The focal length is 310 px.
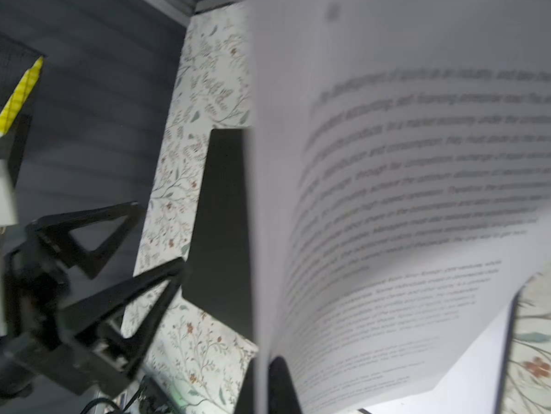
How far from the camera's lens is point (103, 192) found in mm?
692

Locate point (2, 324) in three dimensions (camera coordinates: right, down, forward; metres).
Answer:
(-0.164, 0.066, 0.185)

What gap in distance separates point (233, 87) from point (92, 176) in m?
0.366

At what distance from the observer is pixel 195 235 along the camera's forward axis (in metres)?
0.587

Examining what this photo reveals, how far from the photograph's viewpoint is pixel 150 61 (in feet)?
2.311

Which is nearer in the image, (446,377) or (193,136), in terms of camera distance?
(446,377)

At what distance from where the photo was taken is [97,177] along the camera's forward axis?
67.8 centimetres

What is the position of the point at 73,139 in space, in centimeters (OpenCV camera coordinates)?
(-41.4, -13.1, 62.8)

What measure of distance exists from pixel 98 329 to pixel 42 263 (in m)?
0.079

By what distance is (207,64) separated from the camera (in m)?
0.626

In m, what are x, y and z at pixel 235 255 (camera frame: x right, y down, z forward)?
(-0.067, 0.074, 0.512)

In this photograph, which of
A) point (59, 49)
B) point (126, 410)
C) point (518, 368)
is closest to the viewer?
point (518, 368)

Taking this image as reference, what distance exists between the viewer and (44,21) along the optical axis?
55.4 centimetres

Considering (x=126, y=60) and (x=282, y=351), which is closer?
(x=282, y=351)

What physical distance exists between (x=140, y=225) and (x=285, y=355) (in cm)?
71.5

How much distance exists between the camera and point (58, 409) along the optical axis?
0.725m

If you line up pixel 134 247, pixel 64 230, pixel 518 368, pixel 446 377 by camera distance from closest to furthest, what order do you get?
pixel 64 230 → pixel 518 368 → pixel 446 377 → pixel 134 247

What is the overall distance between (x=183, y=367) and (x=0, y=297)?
445mm

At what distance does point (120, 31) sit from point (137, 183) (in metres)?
0.311

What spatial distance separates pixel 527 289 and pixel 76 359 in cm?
34.8

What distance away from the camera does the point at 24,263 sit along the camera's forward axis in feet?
0.712

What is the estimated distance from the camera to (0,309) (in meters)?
0.183
